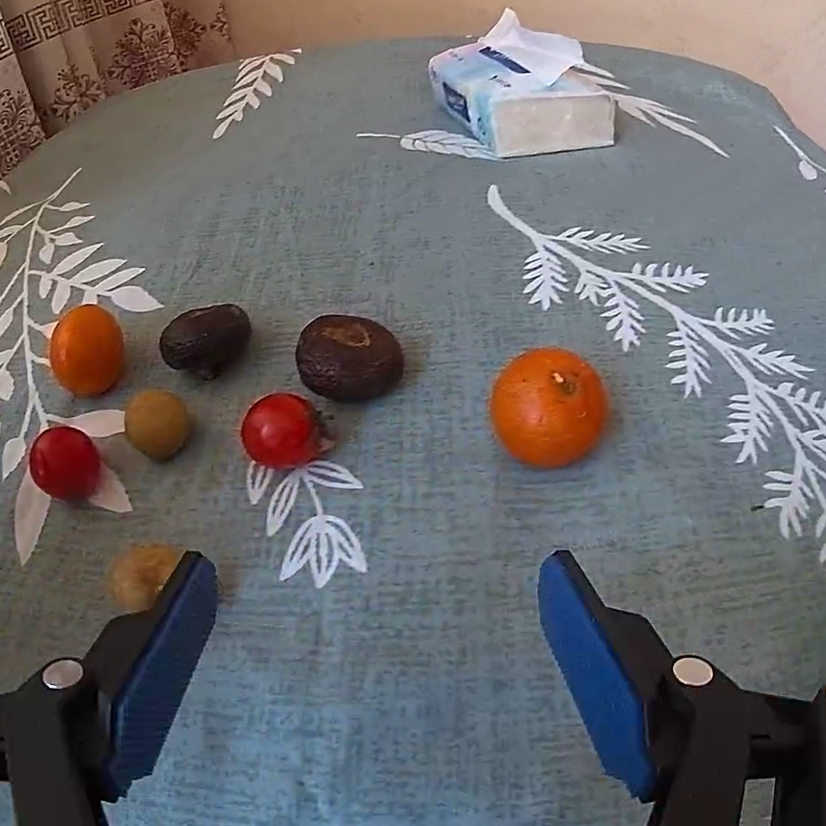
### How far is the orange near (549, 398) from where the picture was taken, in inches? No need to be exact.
7 inches

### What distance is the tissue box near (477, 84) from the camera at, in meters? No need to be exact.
0.32 meters

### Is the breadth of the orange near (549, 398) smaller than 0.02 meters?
No

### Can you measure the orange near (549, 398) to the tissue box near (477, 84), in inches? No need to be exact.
10 inches

